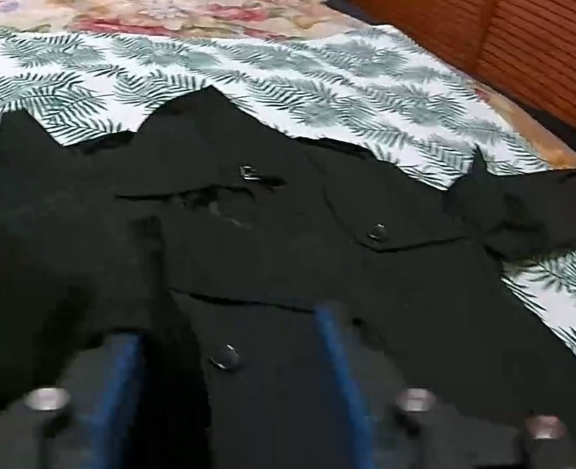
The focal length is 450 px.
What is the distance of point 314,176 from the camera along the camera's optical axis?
1.549 ft

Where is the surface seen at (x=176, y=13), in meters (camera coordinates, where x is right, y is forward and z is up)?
(-0.265, 1.002, 0.544)

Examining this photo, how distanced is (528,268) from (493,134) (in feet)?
1.087

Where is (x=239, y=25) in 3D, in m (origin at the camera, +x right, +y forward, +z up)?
(-0.107, 0.991, 0.494)

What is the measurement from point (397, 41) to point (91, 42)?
658 mm

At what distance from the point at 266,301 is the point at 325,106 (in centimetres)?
43.5

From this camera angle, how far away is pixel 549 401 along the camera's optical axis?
292mm

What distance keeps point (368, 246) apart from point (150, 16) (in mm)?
841

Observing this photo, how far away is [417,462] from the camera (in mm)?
70

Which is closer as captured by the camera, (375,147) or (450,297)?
(450,297)

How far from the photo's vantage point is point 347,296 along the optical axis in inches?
13.89

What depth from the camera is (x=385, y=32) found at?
3.181 feet

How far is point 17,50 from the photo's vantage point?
611mm

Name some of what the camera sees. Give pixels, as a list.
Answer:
- cloth (133, 291)

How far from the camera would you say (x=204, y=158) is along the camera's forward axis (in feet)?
1.433

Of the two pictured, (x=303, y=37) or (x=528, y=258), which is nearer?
(x=528, y=258)

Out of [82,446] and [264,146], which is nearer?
[82,446]

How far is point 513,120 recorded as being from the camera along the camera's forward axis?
30.08 inches
